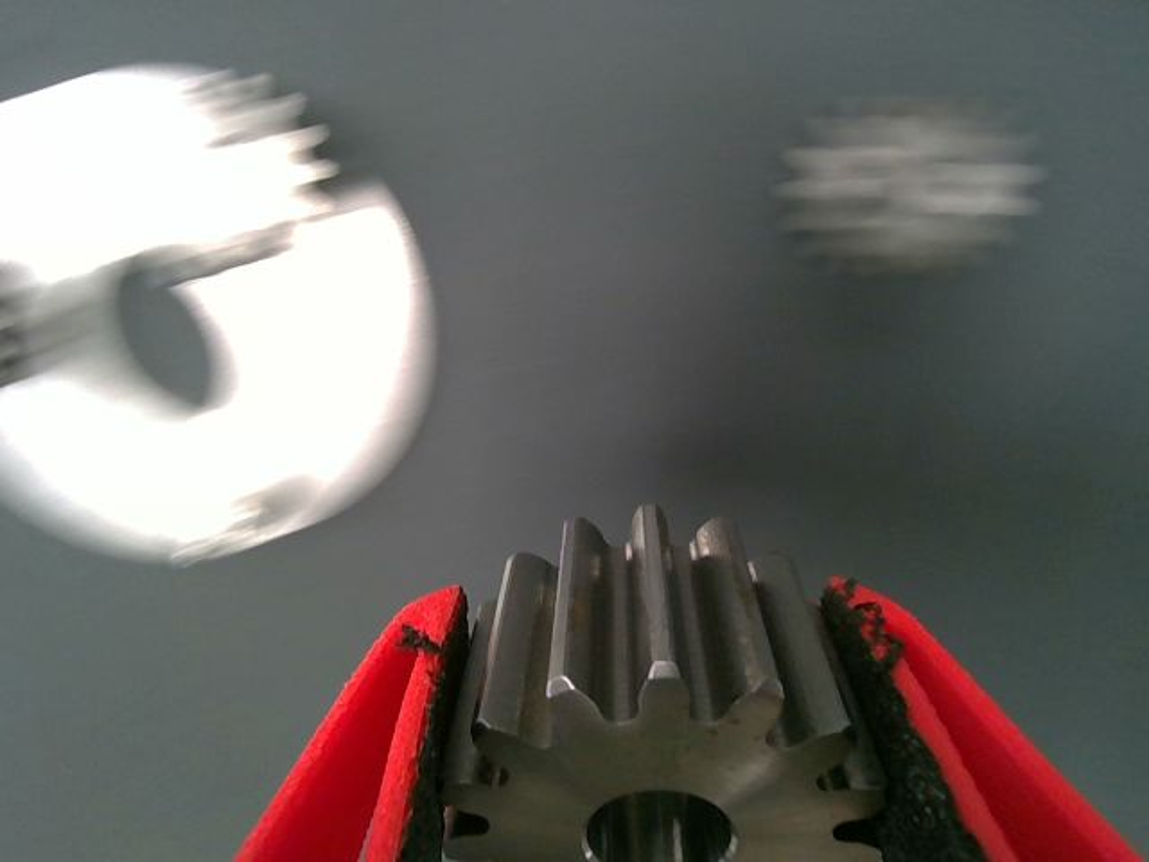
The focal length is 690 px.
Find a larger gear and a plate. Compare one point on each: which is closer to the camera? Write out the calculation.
Larger gear: at (647, 710), depth ≈ 6.9 cm
Plate: at (343, 343), depth ≈ 19.7 cm
Compare the depths: 6.9 < 19.7
Answer: larger gear
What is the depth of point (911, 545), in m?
0.22
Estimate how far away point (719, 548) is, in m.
0.09
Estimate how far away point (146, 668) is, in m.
0.24
